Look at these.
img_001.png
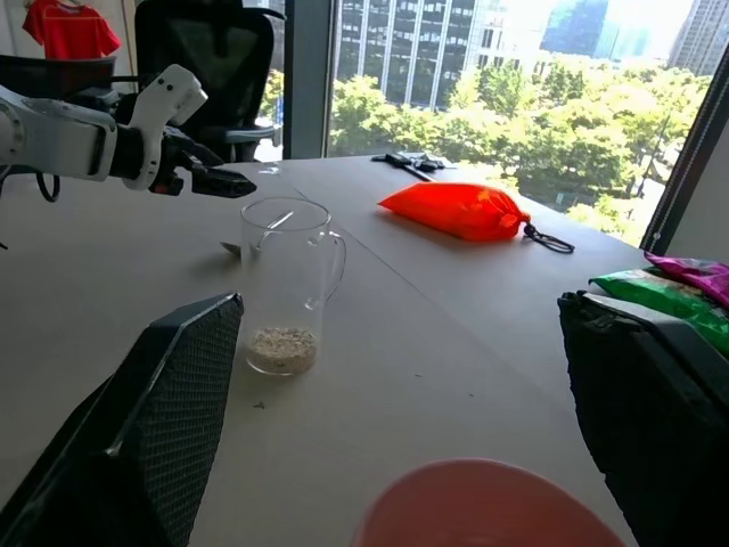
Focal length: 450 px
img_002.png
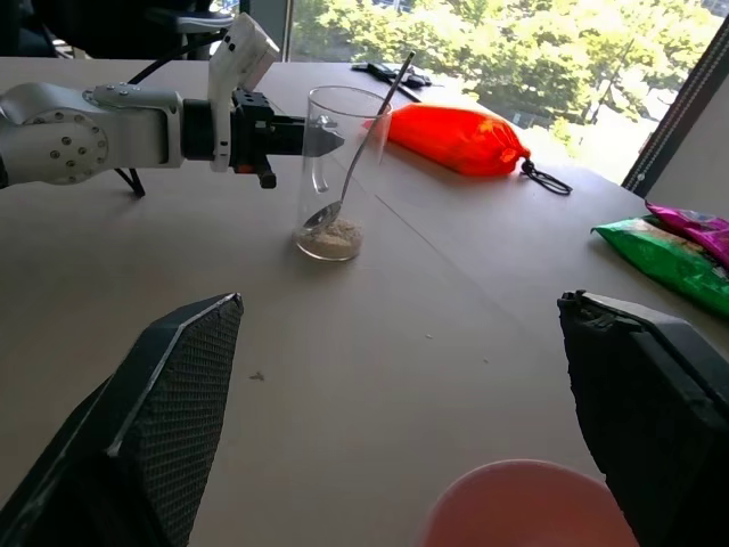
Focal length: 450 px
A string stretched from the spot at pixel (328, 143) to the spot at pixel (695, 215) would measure 0.449 m.
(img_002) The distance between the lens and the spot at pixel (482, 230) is 0.472 m.
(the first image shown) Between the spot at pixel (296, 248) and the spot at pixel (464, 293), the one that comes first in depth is the spot at pixel (296, 248).
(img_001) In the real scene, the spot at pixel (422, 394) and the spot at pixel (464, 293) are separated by 0.173 m, point to point.
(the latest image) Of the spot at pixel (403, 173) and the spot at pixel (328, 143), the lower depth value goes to the spot at pixel (328, 143).
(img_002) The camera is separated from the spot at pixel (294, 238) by 0.389 m.
